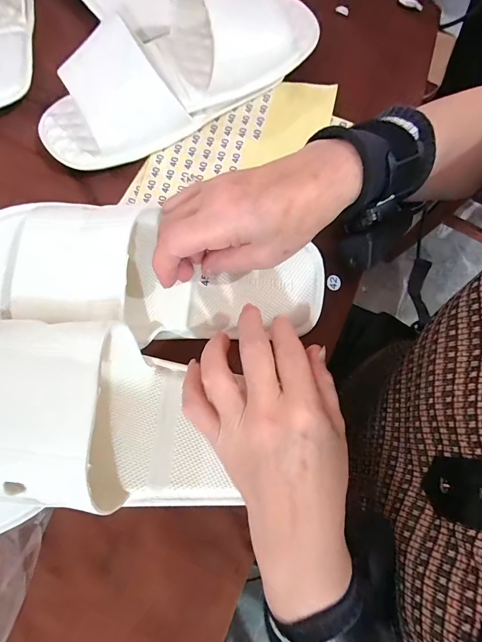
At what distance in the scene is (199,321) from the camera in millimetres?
272

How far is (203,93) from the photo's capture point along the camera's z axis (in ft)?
1.037

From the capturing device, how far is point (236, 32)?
318mm

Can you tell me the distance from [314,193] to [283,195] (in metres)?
0.020

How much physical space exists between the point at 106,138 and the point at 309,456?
31.0cm

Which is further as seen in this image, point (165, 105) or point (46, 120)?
point (46, 120)

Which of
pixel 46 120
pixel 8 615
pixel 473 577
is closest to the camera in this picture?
pixel 473 577

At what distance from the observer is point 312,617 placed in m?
0.177

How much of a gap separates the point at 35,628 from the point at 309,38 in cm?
53.5

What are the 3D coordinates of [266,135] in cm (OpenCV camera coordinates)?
(2.5, -17.3, 32.8)

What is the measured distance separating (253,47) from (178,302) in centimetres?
24.7

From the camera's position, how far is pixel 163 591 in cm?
22.9

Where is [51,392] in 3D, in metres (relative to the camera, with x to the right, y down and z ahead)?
(-0.109, 0.042, 0.188)

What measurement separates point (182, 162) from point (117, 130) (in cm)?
6.0

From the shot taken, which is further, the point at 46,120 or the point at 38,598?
the point at 46,120

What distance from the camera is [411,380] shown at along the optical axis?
0.860 feet

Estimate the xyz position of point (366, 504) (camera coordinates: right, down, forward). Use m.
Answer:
(0.099, 0.146, 0.251)

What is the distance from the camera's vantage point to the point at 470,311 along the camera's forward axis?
0.229 metres

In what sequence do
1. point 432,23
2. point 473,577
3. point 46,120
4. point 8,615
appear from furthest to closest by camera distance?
point 432,23
point 46,120
point 8,615
point 473,577

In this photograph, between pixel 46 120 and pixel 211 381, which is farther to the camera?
pixel 46 120

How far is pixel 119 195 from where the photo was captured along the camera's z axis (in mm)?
315

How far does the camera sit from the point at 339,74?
34.0 cm

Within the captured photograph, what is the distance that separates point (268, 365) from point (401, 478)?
14.7 cm
